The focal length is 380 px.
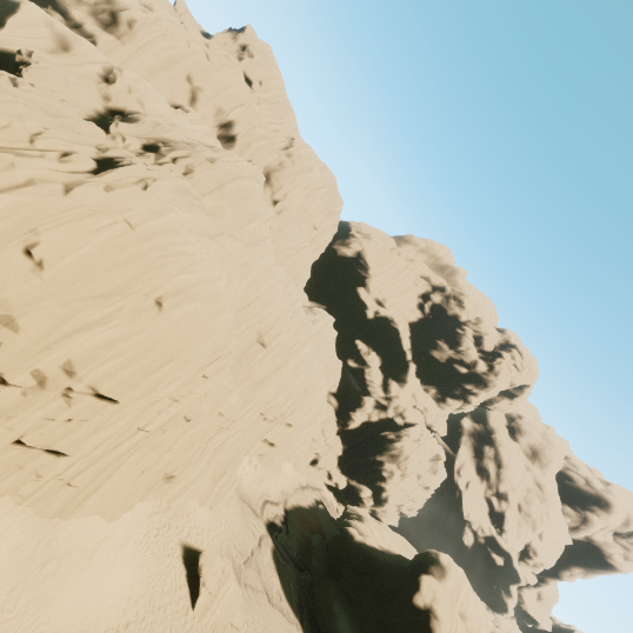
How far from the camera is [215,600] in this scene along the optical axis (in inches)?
780

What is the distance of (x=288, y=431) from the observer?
37328mm

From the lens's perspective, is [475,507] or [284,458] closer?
[284,458]

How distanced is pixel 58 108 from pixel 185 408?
595 inches

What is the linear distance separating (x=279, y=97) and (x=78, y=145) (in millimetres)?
38721

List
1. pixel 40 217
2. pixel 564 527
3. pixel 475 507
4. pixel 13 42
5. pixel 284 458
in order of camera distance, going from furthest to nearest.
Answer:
pixel 564 527
pixel 475 507
pixel 284 458
pixel 13 42
pixel 40 217

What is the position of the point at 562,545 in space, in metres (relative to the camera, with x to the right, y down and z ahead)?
(45.01, 41.92, 69.46)

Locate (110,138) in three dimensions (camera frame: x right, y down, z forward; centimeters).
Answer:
(-1059, -912, 1916)

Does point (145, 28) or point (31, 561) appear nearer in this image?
point (31, 561)

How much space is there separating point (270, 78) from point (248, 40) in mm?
4903

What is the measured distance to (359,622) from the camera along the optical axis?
29.9m

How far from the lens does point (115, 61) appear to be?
31.4 m

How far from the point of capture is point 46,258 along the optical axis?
11.3m

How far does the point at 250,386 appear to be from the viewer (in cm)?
2769

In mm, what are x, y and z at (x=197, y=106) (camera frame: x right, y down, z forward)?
(-11271, -19723, 35548)

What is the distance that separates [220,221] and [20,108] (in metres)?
9.73

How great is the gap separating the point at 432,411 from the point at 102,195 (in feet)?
179

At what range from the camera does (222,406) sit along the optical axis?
23201mm

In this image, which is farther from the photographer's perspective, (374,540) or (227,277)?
(374,540)

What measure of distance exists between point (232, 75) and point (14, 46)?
18552mm

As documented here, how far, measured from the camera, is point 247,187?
76.5ft

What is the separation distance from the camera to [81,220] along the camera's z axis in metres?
12.0

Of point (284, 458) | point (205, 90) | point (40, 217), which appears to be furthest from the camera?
point (284, 458)
